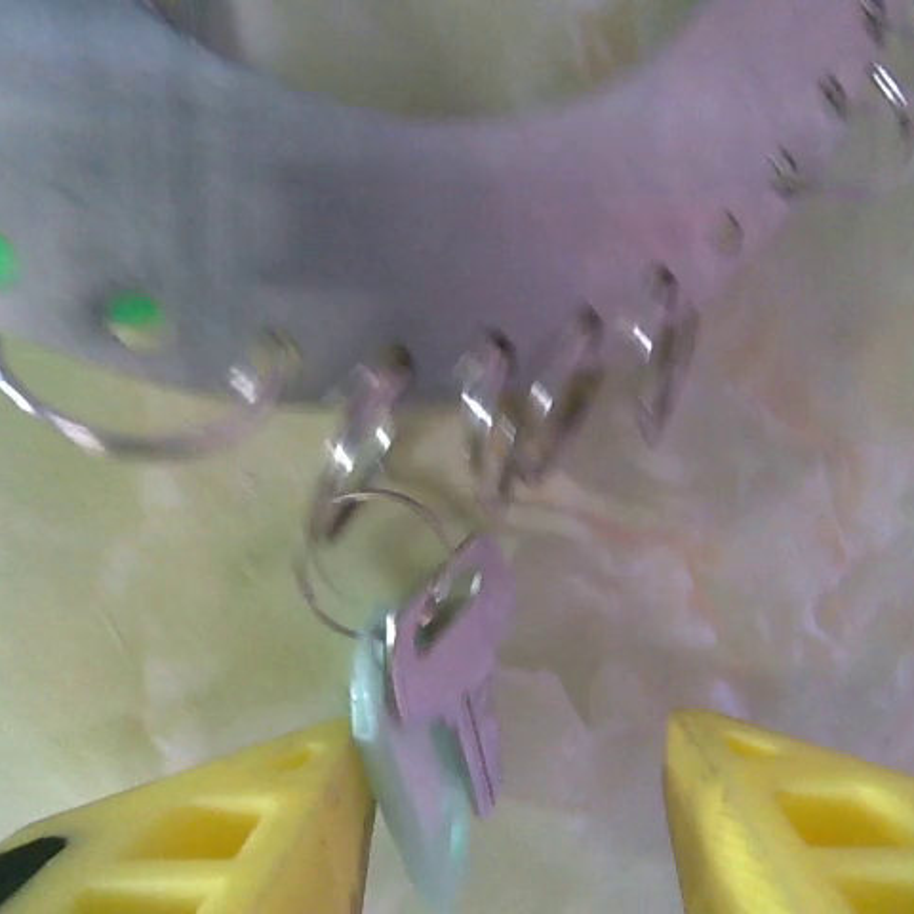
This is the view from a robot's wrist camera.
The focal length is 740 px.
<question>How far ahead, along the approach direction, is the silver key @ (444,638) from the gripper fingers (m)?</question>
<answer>0.009</answer>
